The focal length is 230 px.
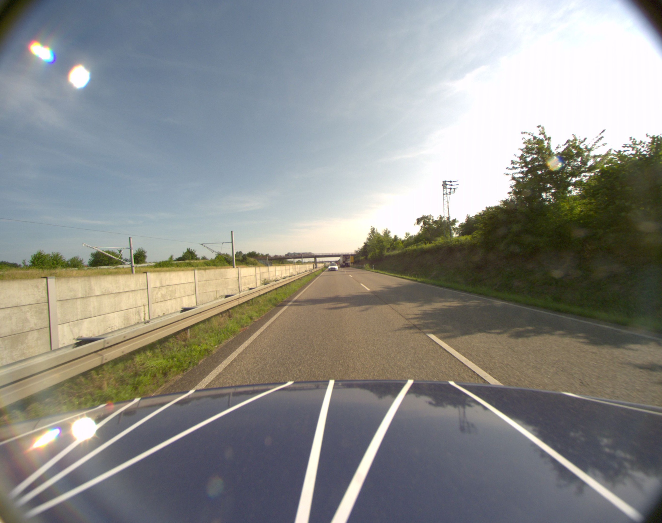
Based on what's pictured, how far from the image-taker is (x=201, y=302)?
20.0 metres

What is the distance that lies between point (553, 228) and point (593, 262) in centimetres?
232

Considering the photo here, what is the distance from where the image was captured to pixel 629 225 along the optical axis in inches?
320

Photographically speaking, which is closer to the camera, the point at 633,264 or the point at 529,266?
the point at 633,264

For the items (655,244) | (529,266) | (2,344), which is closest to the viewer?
(655,244)

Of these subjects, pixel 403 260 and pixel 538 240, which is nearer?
pixel 538 240

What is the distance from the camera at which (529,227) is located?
12.3 meters

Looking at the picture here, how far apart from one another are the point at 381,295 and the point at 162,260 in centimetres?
7044

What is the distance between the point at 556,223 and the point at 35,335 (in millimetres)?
22388

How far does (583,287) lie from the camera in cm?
857

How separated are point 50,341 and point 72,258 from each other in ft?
192

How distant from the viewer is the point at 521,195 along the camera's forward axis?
12845mm

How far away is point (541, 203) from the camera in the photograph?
12.4m

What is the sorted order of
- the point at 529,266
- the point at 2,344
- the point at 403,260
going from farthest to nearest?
the point at 403,260 → the point at 529,266 → the point at 2,344

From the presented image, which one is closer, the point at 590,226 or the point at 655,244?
the point at 655,244

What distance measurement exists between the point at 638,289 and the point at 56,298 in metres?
21.2

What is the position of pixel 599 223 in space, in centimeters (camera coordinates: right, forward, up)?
(1015, 884, 153)

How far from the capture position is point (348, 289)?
46.6 feet

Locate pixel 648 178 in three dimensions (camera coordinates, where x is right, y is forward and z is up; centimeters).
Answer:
(1065, 783, 289)

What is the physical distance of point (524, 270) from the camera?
40.0ft

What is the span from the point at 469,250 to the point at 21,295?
26.6m

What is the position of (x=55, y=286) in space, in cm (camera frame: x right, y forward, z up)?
(-1167, 980, -94)

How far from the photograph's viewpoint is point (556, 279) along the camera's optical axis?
992 cm
